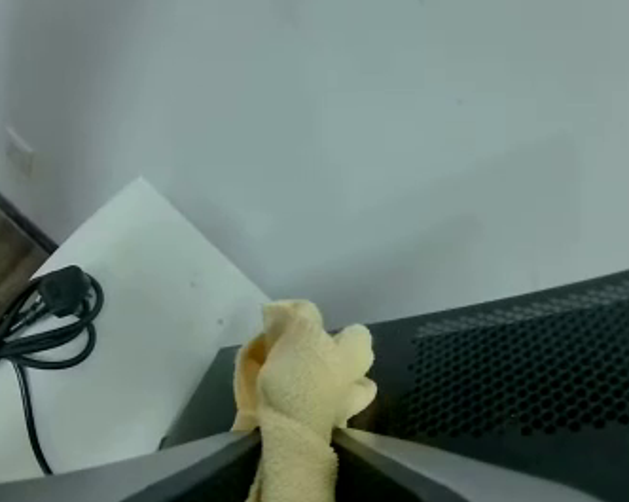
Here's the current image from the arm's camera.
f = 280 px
camera to pixel 42,315 distance pls
I need it in inches.
Approximately 6.2 inches
Which is closer to where the photo was taken from, pixel 216,254 or the yellow cloth at pixel 285,501?
The yellow cloth at pixel 285,501
what depth is pixel 349,288 at
I need it in inches.
Approximately 17.2 inches
